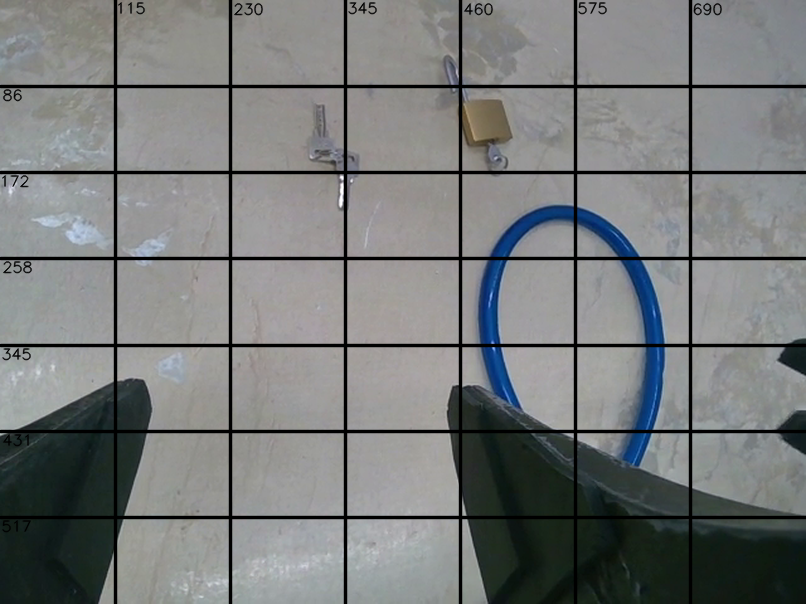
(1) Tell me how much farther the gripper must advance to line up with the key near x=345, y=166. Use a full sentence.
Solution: Only counting the approach direction, the key near x=345, y=166 is forward of the fingertip plane by 0.234 metres.
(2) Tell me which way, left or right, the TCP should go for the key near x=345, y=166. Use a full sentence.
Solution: The side of the gripper that the key near x=345, y=166 is on is the right.
